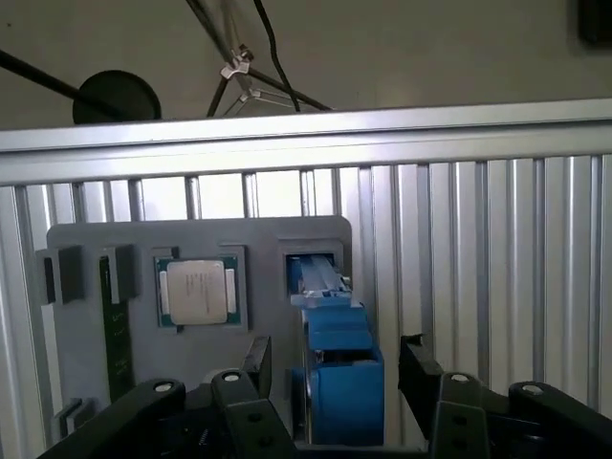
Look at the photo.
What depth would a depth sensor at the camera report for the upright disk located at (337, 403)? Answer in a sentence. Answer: The distance from the camera to the upright disk located at (337, 403) is 4.2 inches.
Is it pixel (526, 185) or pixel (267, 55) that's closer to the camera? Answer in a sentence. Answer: Looking at pixel (526, 185) and pixel (267, 55), what sits nearer the lens is pixel (526, 185).
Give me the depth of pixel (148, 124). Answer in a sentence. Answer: Pixel (148, 124) is at a depth of 10.1 inches.
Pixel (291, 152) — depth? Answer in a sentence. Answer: The depth of pixel (291, 152) is 10.2 inches.
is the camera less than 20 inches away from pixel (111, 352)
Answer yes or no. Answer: Yes.
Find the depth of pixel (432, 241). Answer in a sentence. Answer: From the viewpoint of this photo, pixel (432, 241) is 10.4 inches away.
